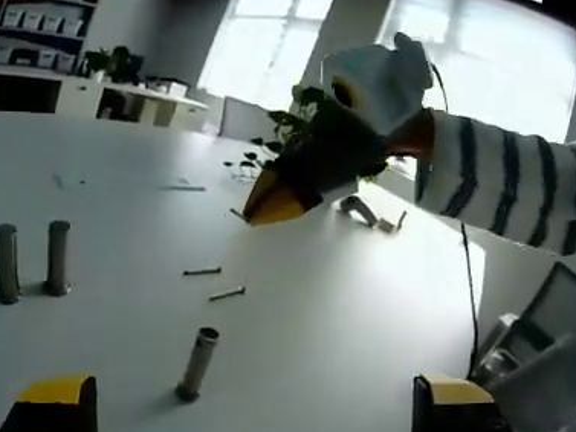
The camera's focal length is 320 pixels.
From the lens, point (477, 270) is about 1041 mm away.
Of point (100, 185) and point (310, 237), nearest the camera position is point (100, 185).
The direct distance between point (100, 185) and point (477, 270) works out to 1190 mm.
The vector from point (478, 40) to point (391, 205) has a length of 1868 mm.
